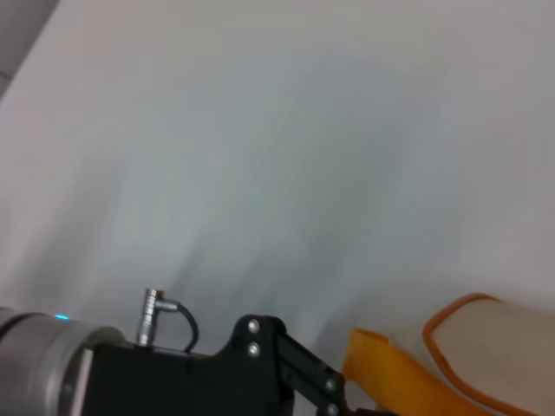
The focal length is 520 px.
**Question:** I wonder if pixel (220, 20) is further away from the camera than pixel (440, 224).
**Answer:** yes

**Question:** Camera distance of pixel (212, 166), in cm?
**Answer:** 39.9

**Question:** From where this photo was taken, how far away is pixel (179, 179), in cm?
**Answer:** 41.1

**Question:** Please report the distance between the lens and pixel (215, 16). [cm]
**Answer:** 43.8

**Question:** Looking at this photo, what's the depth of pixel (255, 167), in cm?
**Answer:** 38.0

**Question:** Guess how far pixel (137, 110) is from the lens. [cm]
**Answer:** 45.3

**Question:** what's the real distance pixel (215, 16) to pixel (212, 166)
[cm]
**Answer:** 13.3

